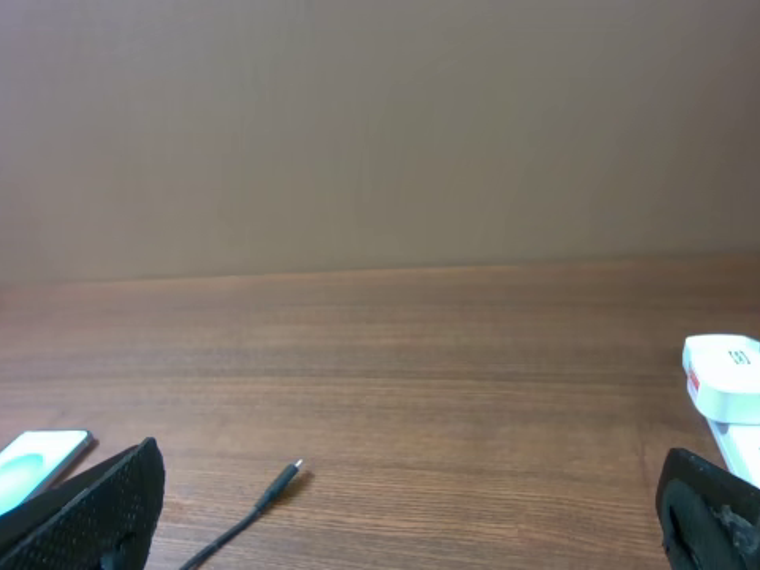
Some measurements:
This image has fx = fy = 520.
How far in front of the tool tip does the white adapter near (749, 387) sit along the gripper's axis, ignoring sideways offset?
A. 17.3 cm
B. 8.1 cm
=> A.
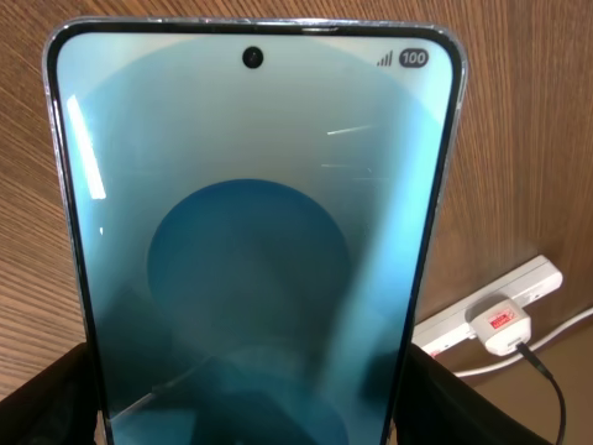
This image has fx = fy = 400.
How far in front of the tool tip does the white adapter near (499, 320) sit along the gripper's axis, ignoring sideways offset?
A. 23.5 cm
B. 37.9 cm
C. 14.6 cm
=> A.
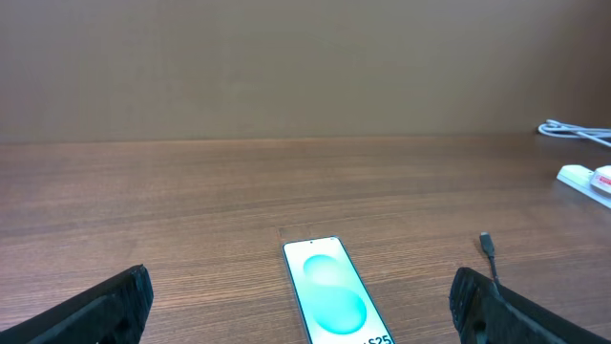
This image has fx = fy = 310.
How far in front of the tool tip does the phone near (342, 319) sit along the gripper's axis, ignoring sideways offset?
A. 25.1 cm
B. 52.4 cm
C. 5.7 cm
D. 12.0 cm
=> D.
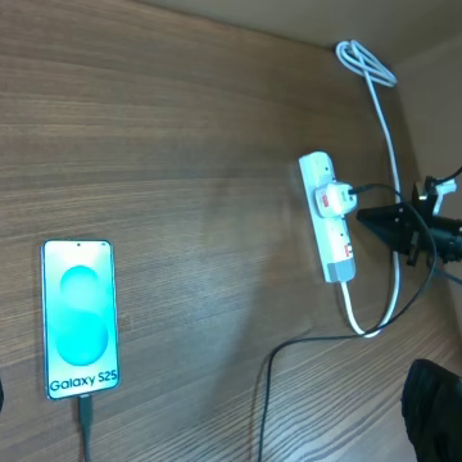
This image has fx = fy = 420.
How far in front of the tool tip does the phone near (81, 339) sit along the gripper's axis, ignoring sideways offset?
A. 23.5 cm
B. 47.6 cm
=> A.
